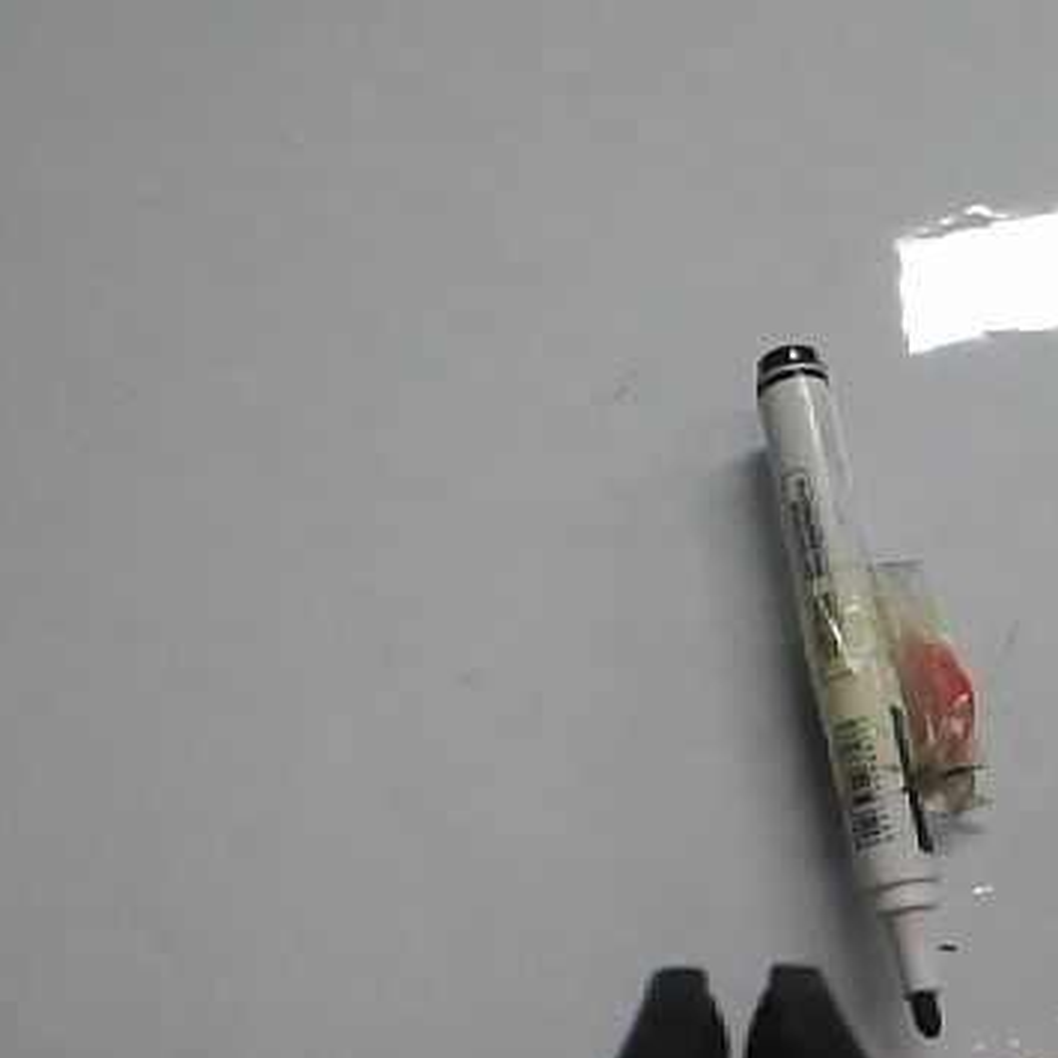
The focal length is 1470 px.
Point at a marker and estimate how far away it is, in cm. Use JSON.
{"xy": [847, 663], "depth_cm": 27.3}
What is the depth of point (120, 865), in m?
0.299
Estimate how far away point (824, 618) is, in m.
0.277
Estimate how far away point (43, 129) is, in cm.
36.0
